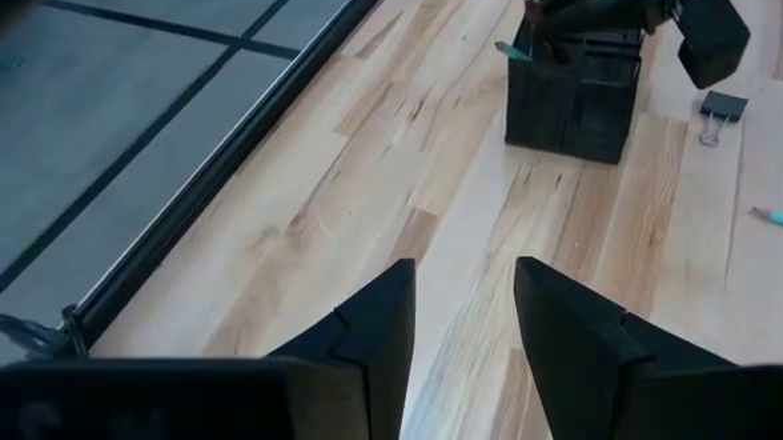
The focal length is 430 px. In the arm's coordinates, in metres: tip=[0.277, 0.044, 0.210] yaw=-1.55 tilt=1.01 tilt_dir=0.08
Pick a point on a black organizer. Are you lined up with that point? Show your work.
Black organizer: pixel (569, 112)
Spot straight below the gripper: (478, 436)
Gap right in the image ≈ 0.094 m
Gap up in the image ≈ 0.232 m
Image right, in the arm's axes = (cos(yaw), sin(yaw)) = (cos(-1.55), sin(-1.55)) = (0.021, -1.000)
Image up, in the arm's axes = (-sin(yaw), cos(yaw)) = (1.000, 0.021)
Move = gap right × image right + gap up × image up = 0.094 × (0.021, -1.000) + 0.232 × (1.000, 0.021) = (0.234, -0.089) m
Goal = tip + move = (0.277, 0.044) + (0.234, -0.089) = (0.511, -0.045) m
Distance to move = √(0.234² + (-0.089)²) = 0.250 m
Lined up (within 0.02 m)? 0.250 ≥ 0.02, so no
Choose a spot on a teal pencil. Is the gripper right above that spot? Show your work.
Teal pencil: pixel (779, 218)
Spot straight below the gripper: (478, 436)
Gap right in the image ≈ 0.247 m
Gap up in the image ≈ 0.145 m
Image right, in the arm's axes = (cos(yaw), sin(yaw)) = (cos(-1.55), sin(-1.55)) = (0.021, -1.000)
Image up, in the arm's axes = (-sin(yaw), cos(yaw)) = (1.000, 0.021)
Move = gap right × image right + gap up × image up = 0.247 × (0.021, -1.000) + 0.145 × (1.000, 0.021) = (0.150, -0.244) m
Goal = tip + move = (0.277, 0.044) + (0.150, -0.244) = (0.427, -0.200) m
Distance to move = √(0.150² + (-0.244)²) = 0.286 m
Lined up (within 0.02 m)? 0.286 ≥ 0.02, so no
